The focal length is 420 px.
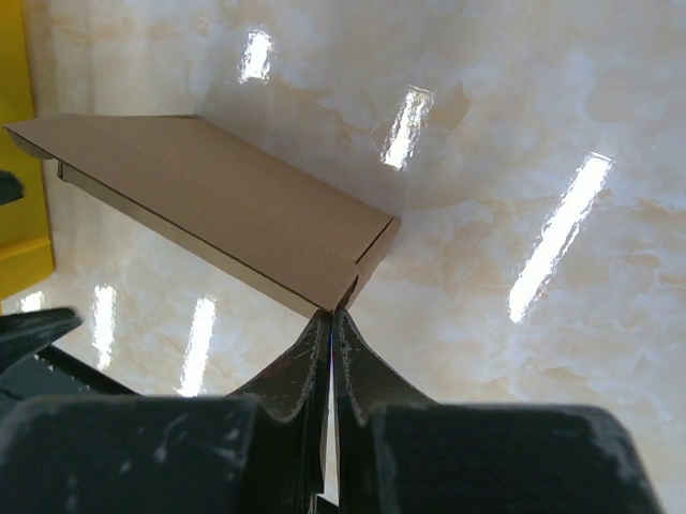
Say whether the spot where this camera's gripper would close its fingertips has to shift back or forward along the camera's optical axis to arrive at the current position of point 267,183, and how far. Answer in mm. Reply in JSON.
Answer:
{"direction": "forward", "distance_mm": 37}

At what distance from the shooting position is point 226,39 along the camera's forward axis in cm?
21.4

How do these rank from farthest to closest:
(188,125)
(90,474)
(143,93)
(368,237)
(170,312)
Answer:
(170,312), (143,93), (188,125), (368,237), (90,474)

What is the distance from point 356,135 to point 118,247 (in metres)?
0.186

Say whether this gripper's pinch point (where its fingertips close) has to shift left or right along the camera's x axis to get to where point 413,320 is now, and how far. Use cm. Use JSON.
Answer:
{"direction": "right", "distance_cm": 4.3}

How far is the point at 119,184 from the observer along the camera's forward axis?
0.458ft

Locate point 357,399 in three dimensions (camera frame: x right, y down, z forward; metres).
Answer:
(0.003, 0.024, 0.073)

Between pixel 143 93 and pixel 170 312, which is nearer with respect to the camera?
pixel 143 93

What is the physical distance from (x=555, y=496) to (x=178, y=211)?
0.135m

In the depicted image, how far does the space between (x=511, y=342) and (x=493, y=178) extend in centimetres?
8.8

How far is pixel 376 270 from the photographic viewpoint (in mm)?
232

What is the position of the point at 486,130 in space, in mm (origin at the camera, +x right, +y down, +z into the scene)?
(65, -60, 191)

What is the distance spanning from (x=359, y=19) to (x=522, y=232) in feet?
0.413

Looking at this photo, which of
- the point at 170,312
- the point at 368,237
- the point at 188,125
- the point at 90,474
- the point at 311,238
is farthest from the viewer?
the point at 170,312

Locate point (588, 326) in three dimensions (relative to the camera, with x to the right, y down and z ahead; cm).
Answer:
(12.2, 3.3, 20.7)

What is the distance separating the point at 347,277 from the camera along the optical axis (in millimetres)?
139

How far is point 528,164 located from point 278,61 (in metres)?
0.131

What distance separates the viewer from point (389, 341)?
245 millimetres

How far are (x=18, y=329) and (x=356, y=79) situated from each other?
0.572ft

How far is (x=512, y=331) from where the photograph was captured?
0.721ft

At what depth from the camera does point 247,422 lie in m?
0.033

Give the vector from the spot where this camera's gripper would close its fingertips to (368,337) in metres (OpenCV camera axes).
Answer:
(0.019, 0.026, 0.100)

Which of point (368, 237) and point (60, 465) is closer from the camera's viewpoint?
point (60, 465)

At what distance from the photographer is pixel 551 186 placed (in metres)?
0.191

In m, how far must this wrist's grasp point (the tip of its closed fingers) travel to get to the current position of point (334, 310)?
0.020

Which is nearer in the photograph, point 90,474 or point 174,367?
point 90,474

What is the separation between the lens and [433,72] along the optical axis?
0.190 meters
